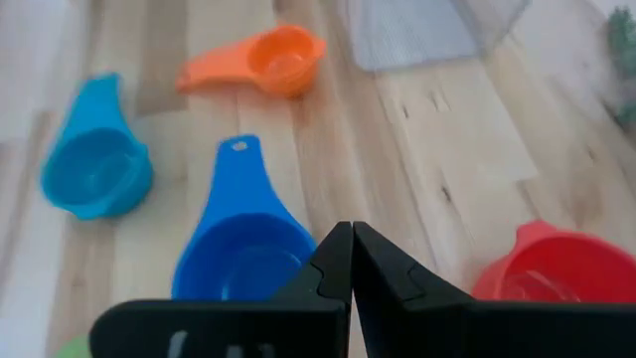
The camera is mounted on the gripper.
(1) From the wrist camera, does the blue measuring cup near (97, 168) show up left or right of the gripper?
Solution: The answer is left.
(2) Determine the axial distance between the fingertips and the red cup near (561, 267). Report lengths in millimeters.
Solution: Roughly 61 mm ahead of the tips.
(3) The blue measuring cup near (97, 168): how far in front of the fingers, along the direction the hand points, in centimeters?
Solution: 13.4 cm from the fingertips.
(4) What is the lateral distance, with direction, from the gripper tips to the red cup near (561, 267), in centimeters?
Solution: It's 12.8 cm right.
